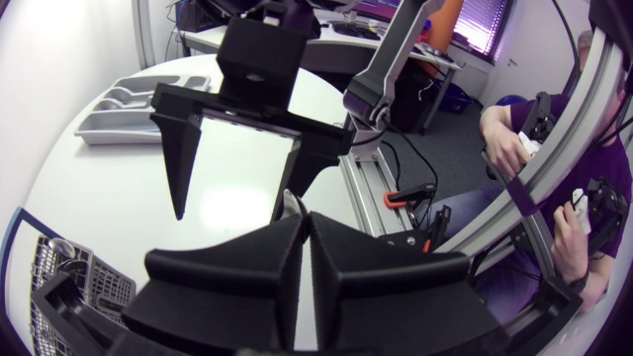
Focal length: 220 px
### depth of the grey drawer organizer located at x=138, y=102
0.520 meters

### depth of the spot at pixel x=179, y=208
0.148 meters

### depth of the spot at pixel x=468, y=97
2.193 meters

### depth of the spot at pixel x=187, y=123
0.135 meters

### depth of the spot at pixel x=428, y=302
0.034 meters

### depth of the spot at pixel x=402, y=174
1.440 meters

